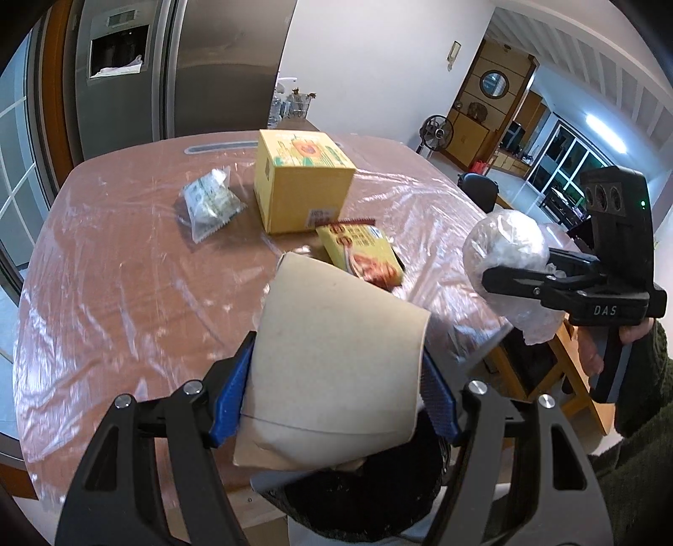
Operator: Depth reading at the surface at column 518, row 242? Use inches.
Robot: about 5.3 in
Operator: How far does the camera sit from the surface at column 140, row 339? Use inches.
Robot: about 5.4 in
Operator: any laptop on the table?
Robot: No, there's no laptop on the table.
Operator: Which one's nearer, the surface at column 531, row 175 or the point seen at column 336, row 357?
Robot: the point seen at column 336, row 357
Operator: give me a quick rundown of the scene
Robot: A home interior with a big table under a clear plastic cover, with a yellow box and a couple of small packets on it. The near gripper has a cream-colored, cup-like or tube-like piece between its jaws above a black-lined bin, and a person on the right holds a second gripper. A stainless steel fridge is behind the table, and a fan and wooden cabinetry are further back.
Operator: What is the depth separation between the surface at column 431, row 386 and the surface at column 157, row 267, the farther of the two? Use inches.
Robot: about 3.7 in
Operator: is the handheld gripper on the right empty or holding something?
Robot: It's holding a crumpled ball of clear plastic.
